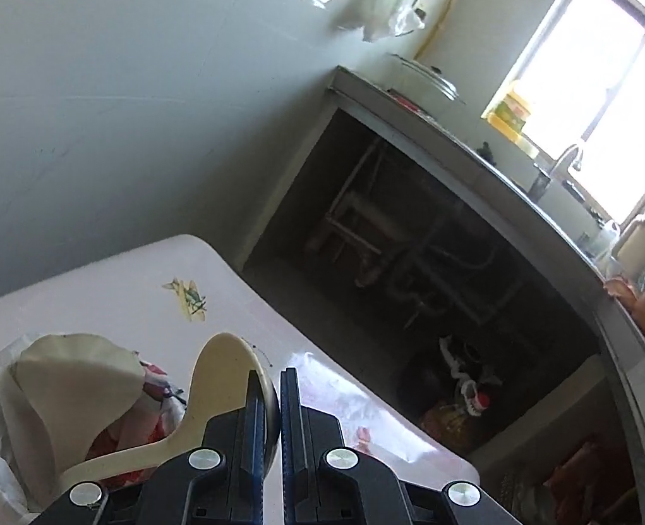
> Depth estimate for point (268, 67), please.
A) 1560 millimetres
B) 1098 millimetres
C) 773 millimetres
C
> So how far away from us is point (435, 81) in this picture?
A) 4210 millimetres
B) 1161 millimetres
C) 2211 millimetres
B
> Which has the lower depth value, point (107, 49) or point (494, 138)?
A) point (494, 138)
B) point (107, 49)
B
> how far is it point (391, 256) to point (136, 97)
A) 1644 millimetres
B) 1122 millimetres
B
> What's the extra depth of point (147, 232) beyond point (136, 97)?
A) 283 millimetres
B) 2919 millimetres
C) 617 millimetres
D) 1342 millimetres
A
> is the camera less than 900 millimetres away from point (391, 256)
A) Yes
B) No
B
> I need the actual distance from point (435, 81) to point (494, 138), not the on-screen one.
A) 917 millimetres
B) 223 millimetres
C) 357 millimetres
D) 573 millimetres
C
